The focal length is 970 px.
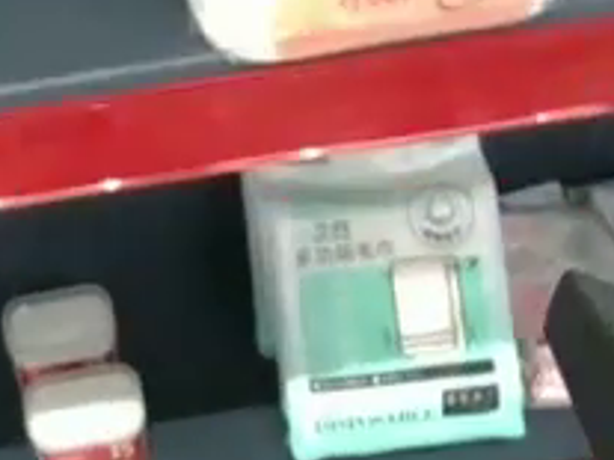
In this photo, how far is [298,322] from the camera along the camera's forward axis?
70.1 centimetres

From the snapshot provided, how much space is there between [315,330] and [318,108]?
0.313 metres

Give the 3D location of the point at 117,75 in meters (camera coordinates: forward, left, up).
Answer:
(0.394, 0.077, 0.062)

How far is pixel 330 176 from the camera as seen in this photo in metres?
0.740

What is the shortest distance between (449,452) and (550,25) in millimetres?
385

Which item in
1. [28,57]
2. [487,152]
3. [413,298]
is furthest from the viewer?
[487,152]

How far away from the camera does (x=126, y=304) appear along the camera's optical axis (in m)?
0.805

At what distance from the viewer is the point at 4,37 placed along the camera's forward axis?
1.339ft

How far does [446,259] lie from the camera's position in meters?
0.740

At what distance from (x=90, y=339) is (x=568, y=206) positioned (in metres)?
0.420

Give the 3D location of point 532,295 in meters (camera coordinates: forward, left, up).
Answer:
(0.801, -0.170, -0.053)

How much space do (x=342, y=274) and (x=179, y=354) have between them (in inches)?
6.10

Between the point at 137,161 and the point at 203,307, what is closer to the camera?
the point at 137,161

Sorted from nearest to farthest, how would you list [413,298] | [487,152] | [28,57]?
[28,57]
[413,298]
[487,152]

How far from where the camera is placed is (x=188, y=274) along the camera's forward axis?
82.8 cm

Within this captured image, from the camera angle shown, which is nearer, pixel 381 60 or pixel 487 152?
pixel 381 60

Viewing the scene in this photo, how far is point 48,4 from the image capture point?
427mm

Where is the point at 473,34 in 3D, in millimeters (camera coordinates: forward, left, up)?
(424, -64, 78)

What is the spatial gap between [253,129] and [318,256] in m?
0.309

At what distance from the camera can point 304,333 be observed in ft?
2.299

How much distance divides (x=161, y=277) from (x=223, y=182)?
0.097 m

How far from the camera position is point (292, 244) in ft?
2.327
